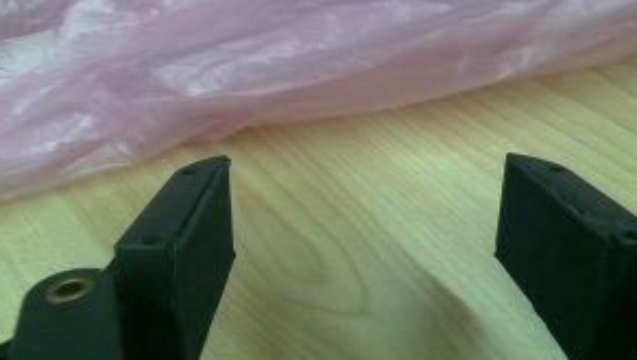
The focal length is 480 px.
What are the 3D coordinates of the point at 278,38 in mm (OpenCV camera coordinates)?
(-11, -40, 133)

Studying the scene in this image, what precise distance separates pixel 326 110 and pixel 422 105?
0.032m

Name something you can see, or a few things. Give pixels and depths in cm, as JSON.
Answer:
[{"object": "crumpled bag", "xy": [302, 25], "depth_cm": 13.6}]

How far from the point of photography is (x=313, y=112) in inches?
5.50

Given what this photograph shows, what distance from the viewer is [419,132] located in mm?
143

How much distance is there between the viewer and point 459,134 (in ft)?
0.468

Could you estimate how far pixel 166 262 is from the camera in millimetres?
66

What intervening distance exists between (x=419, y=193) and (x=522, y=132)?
40 millimetres

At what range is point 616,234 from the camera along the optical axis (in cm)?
6.7

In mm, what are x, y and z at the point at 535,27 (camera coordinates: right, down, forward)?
(67, -47, 142)

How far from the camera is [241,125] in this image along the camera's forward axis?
139 mm

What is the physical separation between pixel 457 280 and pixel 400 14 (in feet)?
0.251

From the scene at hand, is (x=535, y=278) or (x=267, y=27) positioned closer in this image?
(x=535, y=278)

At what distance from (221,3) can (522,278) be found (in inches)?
4.34

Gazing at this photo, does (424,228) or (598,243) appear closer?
(598,243)

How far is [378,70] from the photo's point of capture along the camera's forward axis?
0.443 feet

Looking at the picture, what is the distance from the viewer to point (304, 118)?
142 millimetres

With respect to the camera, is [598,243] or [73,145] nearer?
[598,243]
